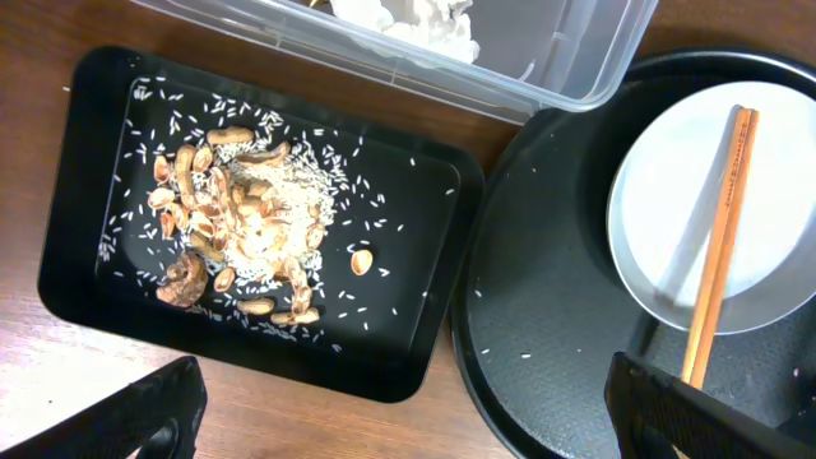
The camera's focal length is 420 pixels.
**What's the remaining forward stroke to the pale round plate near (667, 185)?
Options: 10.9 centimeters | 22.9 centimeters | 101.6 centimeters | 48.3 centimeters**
22.9 centimeters

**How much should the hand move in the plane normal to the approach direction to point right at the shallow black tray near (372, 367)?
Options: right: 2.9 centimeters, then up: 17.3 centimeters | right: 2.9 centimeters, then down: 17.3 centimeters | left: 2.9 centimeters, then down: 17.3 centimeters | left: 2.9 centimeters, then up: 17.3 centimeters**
left: 2.9 centimeters, then down: 17.3 centimeters

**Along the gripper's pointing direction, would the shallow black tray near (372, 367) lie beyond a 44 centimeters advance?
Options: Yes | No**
No

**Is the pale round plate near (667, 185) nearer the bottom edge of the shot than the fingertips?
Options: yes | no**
no

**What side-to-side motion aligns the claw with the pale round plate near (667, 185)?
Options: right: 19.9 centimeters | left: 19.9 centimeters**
right: 19.9 centimeters

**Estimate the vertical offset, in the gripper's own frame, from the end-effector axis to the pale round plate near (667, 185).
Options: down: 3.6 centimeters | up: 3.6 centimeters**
down: 3.6 centimeters

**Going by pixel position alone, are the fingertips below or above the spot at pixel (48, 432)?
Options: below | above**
above

